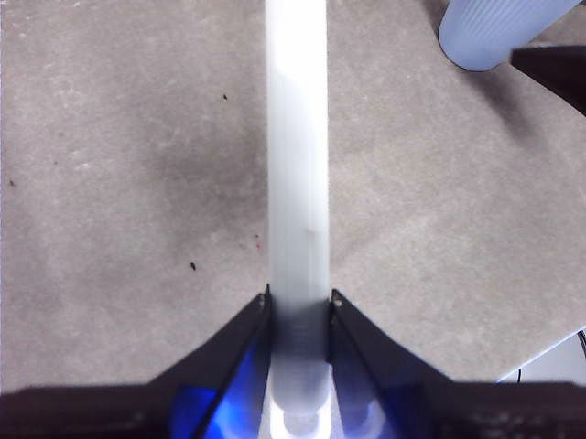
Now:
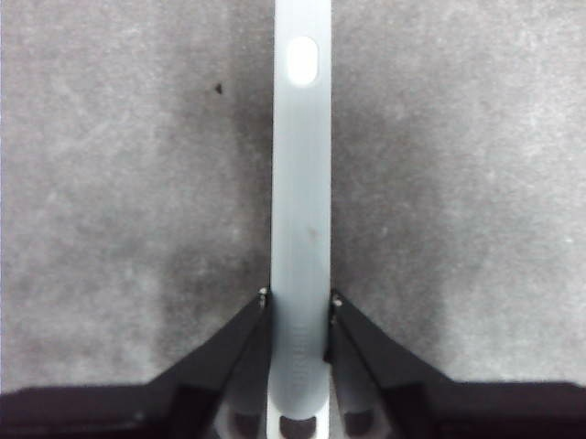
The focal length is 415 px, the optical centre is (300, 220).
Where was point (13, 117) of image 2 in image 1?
[130, 139]
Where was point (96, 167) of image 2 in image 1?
[182, 150]
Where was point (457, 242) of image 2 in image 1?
[361, 131]
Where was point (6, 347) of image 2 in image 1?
[175, 241]
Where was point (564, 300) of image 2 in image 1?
[416, 141]
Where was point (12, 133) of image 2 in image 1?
[134, 147]
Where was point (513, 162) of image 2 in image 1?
[373, 88]
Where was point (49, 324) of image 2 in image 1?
[191, 224]
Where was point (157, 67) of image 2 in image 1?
[190, 95]
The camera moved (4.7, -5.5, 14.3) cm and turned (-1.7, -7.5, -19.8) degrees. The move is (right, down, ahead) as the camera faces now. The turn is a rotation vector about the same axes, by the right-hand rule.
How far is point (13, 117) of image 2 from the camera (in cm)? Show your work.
Same point in image 1: (130, 139)
Lens distortion: small
Corrected for the turn = (130, 139) rotated by (1.7, 7.5, 19.8) degrees = (226, 87)
Shift in x = 226 - 13 = 213 px
Pixels from centre = 226 - 300 = -74 px
Depth = (focal length * move right - pixels from centre * move ahead) / shift = (415 * 4.7 - (-74) * 14.3) / 213 = (1950.5 - (-1058.2)) / 213 = 3008.7 / 213 = 14.1 cm
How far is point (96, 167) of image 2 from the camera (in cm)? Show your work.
Same point in image 1: (182, 150)
Lens distortion: small
Corrected for the turn = (182, 150) rotated by (1.7, 7.5, 19.8) degrees = (269, 113)
Shift in x = 269 - 96 = 173 px
Pixels from centre = 269 - 300 = -31 px
Depth = (focal length * move right - pixels from centre * move ahead) / shift = (415 * 4.7 - (-31) * 14.3) / 173 = (1950.5 - (-443.3)) / 173 = 2393.8 / 173 = 13.8 cm
